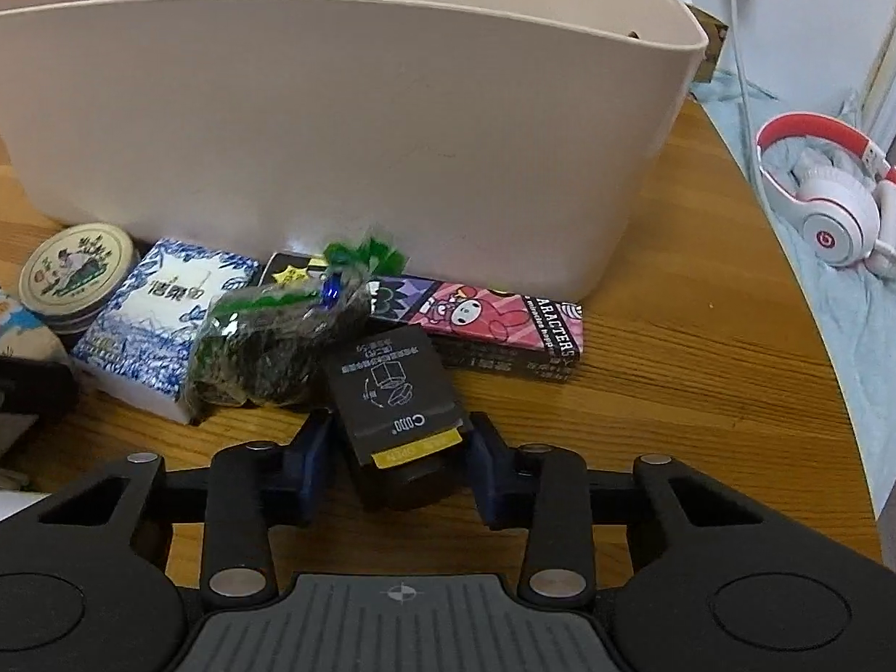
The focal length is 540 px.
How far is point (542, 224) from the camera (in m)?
0.16
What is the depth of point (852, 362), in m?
0.35
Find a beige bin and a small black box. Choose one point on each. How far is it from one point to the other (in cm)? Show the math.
Beige bin: pixel (270, 82), depth ≈ 13.8 cm
Small black box: pixel (399, 410), depth ≈ 12.7 cm
Difference in the image plane ≈ 9.3 cm
Depth difference = 13.8 − 12.7 = 1.1 cm
Straight-line distance = √(difference in the image plane² + depth difference²) = √(9.3² + 1.1²) = 9.4 cm
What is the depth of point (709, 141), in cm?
34.4
